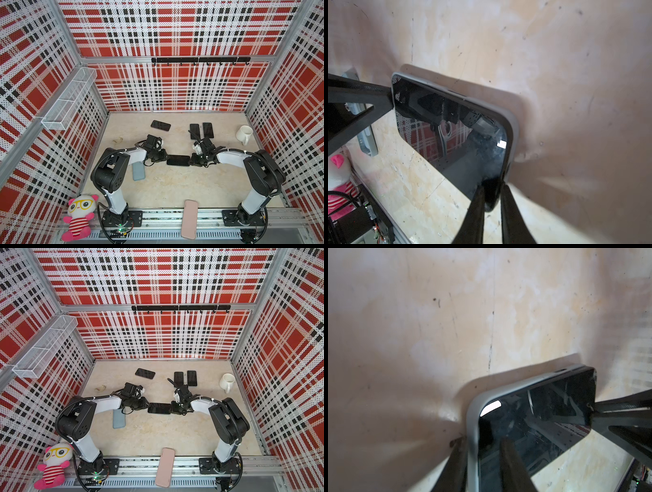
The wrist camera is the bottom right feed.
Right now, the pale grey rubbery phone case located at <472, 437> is 0.9 cm from the gripper tips.
